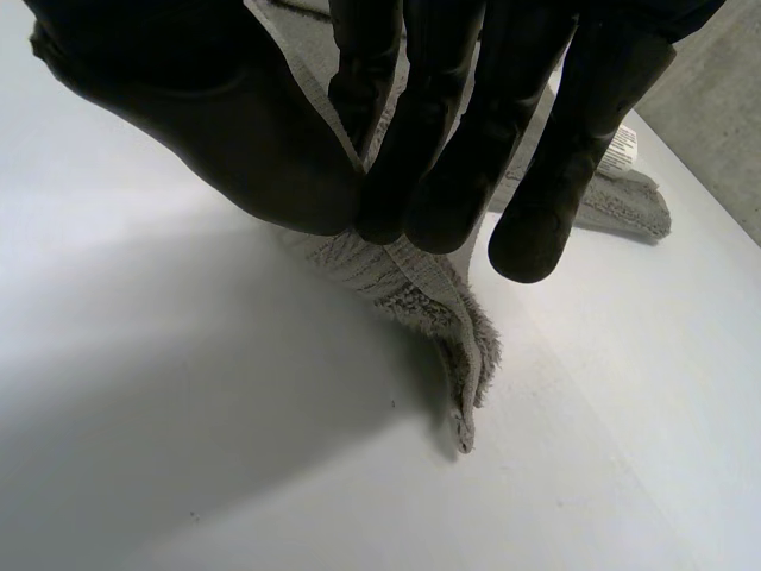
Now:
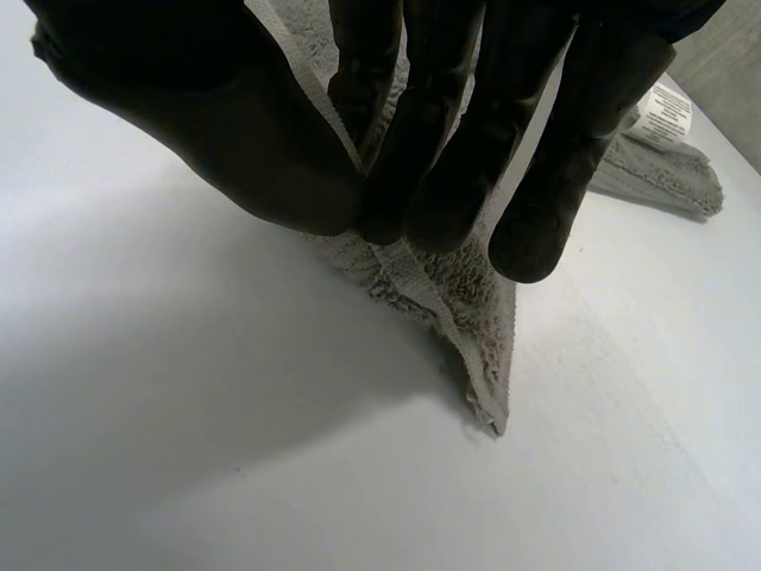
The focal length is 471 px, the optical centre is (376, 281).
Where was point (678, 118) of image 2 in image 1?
[625, 148]
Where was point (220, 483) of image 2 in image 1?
[177, 526]
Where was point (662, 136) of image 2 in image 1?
[612, 164]
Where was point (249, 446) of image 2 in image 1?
[206, 488]
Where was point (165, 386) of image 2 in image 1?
[125, 433]
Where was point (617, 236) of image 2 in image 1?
[570, 263]
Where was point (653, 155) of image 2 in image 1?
[605, 183]
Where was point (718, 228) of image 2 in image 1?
[668, 252]
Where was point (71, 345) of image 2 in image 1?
[32, 398]
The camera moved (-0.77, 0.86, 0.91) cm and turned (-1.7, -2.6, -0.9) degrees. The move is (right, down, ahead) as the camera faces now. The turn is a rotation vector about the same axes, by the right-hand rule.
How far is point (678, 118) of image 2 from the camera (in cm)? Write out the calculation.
In image 1: (625, 148)
Lens distortion: small
Without the rotation = (625, 148) rotated by (1.7, 2.6, 0.9) degrees = (658, 133)
Parallax in x = 658 - 678 = -20 px
Pixels from centre = 658 - 376 = 282 px
Depth = (focal length * move right - pixels from centre * move ahead) / parallax = (471 * (-0.77) - 282 * 0.91) / (-20) = (-362.67 - 256.62) / (-20) = -619.29 / (-20) = 31.0 cm
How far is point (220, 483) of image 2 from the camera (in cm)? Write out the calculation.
In image 1: (177, 526)
Lens distortion: small
Without the rotation = (177, 526) rotated by (1.7, 2.6, 0.9) degrees = (201, 501)
Parallax in x = 201 - 220 = -19 px
Pixels from centre = 201 - 376 = -175 px
Depth = (focal length * move right - pixels from centre * move ahead) / parallax = (471 * (-0.77) - (-175) * 0.91) / (-19) = (-362.67 - (-159.25)) / (-19) = -203.42 / (-19) = 10.7 cm
